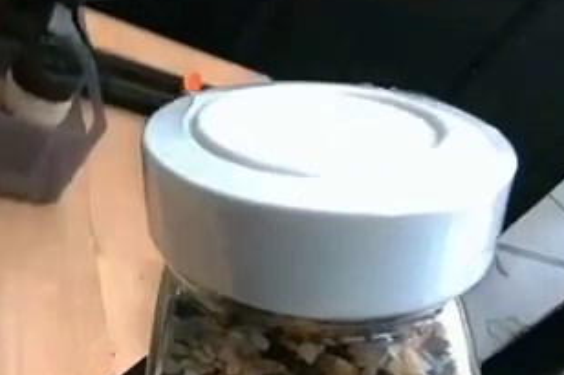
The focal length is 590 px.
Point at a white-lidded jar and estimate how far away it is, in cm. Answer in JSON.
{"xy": [328, 187], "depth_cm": 6.2}
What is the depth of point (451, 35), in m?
1.37
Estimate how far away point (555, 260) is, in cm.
349.8
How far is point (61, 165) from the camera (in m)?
0.46
